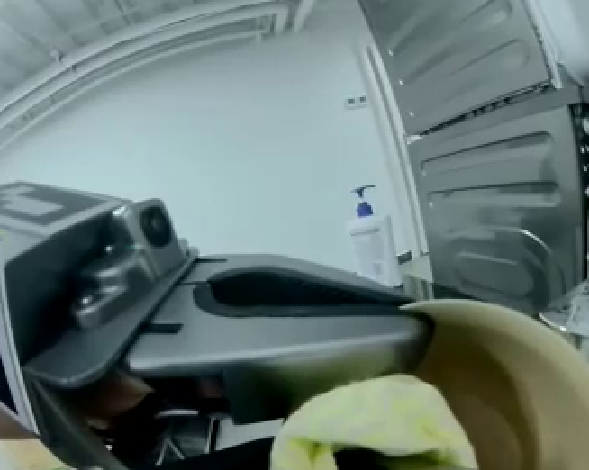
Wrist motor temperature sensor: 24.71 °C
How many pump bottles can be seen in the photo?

Just one

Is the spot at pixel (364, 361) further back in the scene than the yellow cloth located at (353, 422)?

Yes

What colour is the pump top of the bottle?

The pump top is blue.

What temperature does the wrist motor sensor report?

The wrist motor sensor reports 24.71 °C.

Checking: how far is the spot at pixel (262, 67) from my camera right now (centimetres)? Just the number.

210.1

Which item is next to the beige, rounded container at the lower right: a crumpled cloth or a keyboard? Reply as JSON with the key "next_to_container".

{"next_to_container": "crumpled cloth"}

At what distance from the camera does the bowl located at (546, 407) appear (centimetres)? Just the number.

6.7

